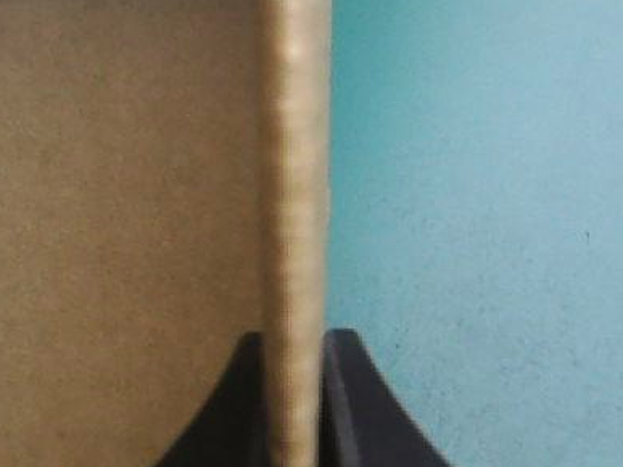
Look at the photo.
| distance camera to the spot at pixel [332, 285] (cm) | 43 |
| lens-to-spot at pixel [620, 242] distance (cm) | 43 |
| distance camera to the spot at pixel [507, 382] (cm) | 40 |
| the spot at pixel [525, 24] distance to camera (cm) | 49 |
